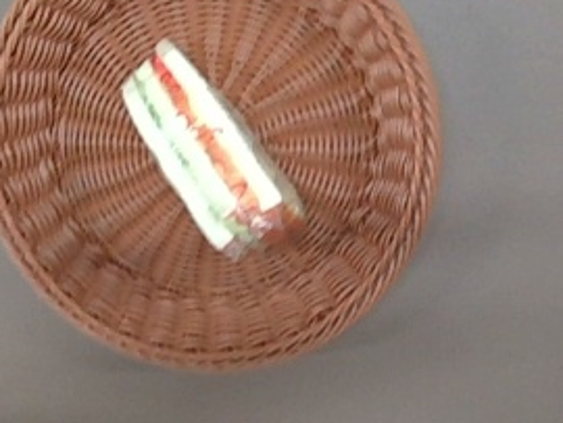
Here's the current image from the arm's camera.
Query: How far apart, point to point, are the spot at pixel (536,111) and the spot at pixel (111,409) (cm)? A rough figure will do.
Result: 38 cm.
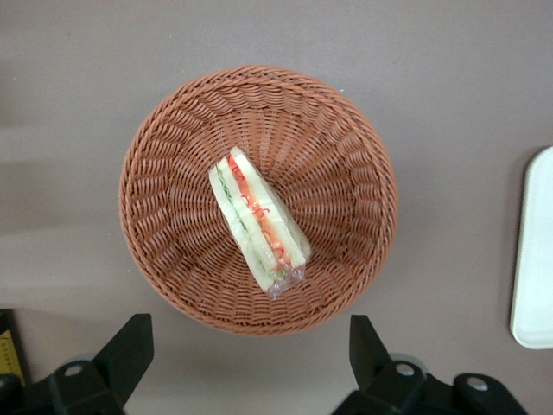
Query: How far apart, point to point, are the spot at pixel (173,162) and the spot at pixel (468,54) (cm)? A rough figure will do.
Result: 34 cm.
